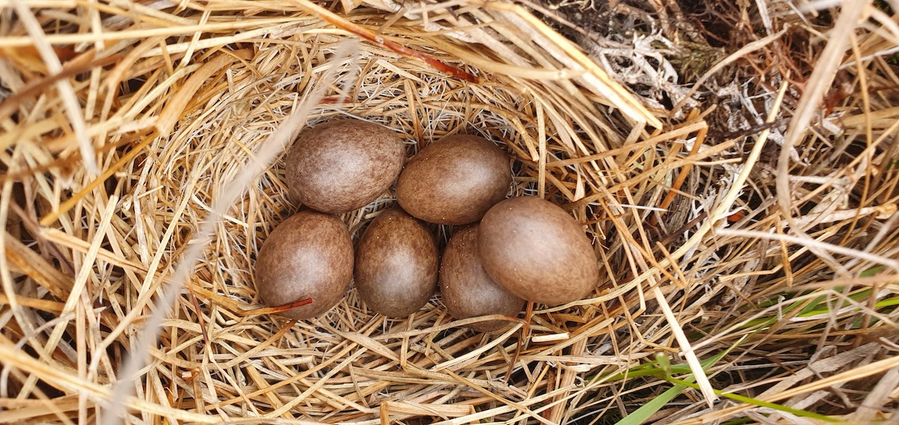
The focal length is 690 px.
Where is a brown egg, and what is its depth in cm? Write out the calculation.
Position in the image: (536, 251)
Edges: (484, 215), (593, 289)
Size in the image = √((593 − 484)² + (289 − 215)²) = 132 px
Physical size ≈ 2.0 cm
Depth = focal length × physical size ÷ size in the image = 690 × 2.0 ÷ 132 = 10.5 cm
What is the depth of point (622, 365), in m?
0.111
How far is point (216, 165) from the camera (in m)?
0.115
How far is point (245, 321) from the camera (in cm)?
11.8
